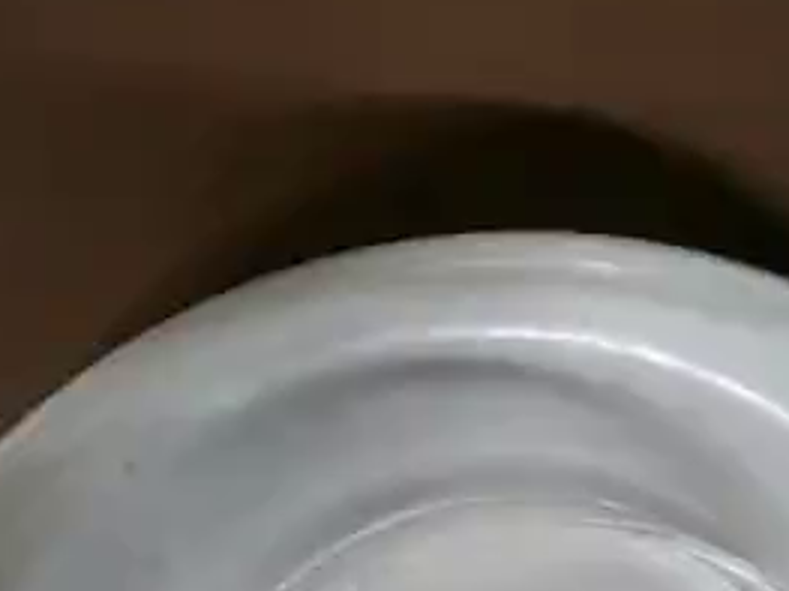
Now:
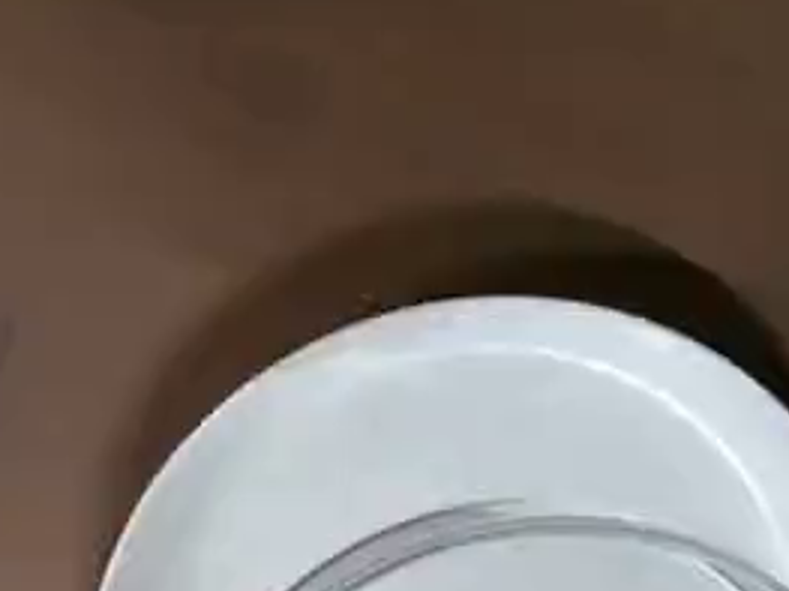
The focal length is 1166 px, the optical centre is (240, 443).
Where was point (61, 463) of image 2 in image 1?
out of view
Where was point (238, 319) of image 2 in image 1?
out of view
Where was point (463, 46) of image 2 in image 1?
out of view
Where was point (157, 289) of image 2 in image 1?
out of view
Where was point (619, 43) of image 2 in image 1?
out of view
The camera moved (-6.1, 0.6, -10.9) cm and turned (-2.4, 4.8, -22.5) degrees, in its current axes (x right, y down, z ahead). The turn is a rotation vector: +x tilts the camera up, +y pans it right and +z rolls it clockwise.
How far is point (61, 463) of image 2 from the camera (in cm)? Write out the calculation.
In image 1: out of view, so can't triangulate
Estimated depth ≈ 27.3 cm
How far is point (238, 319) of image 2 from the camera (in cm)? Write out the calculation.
In image 1: out of view, so can't triangulate
Estimated depth ≈ 26.7 cm
